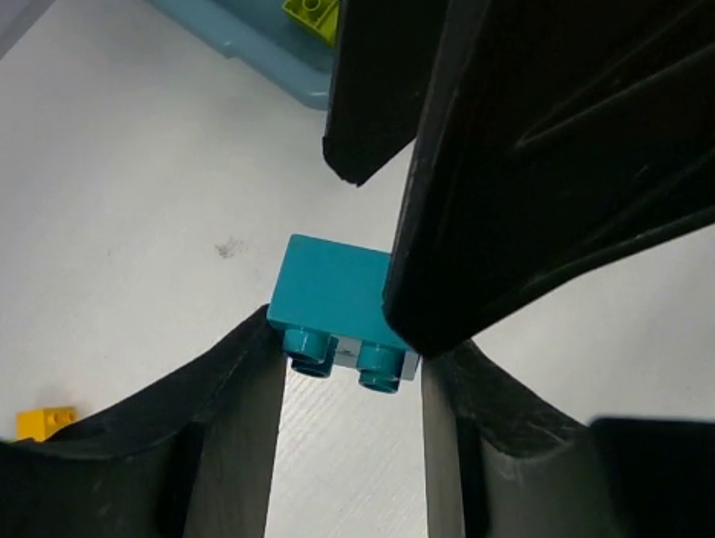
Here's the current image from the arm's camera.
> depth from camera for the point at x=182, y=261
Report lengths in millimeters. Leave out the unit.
428
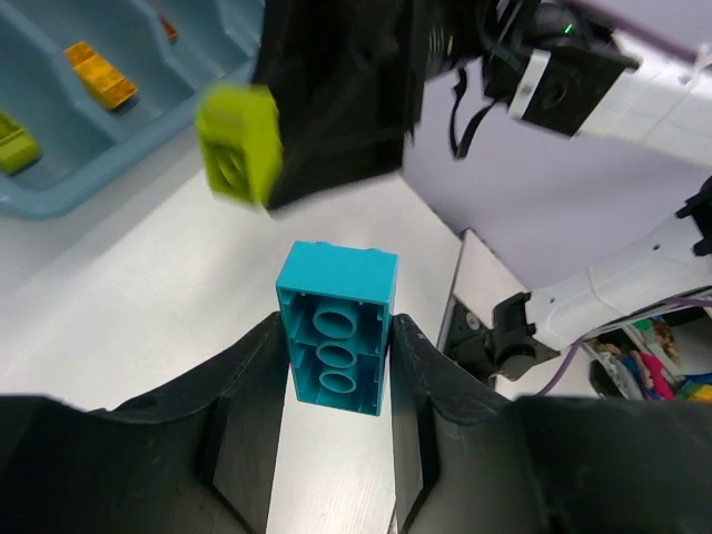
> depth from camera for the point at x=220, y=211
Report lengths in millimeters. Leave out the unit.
470
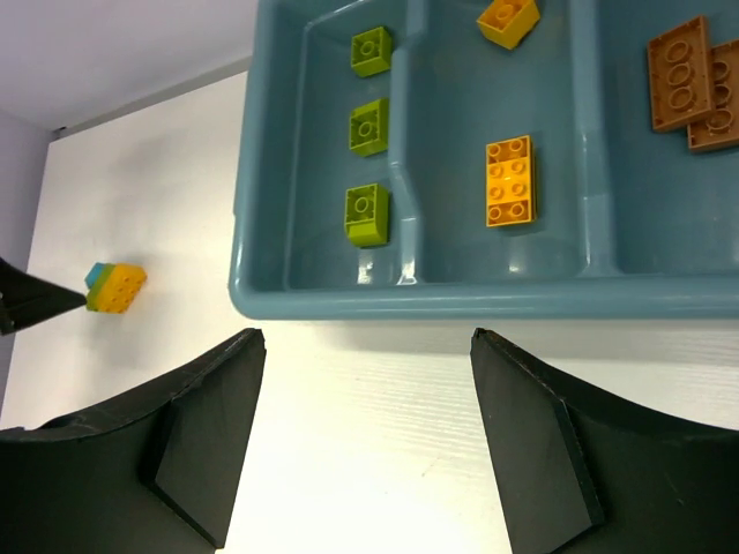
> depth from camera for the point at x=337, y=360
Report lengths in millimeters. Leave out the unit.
397
